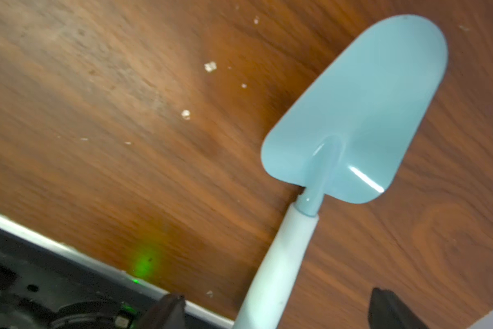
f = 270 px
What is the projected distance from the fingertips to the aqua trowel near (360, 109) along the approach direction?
63mm or so.
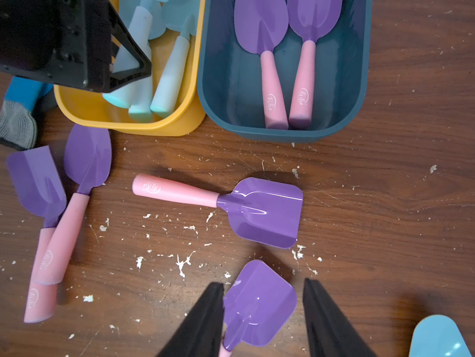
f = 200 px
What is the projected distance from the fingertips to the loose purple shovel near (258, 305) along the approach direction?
84mm or so.
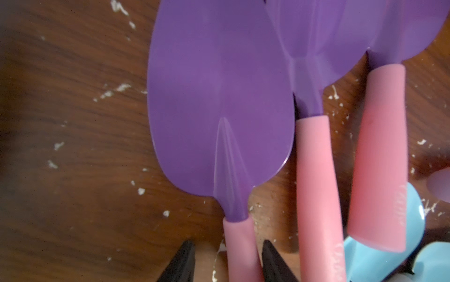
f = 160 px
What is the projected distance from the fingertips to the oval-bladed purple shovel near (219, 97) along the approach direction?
25mm or so.
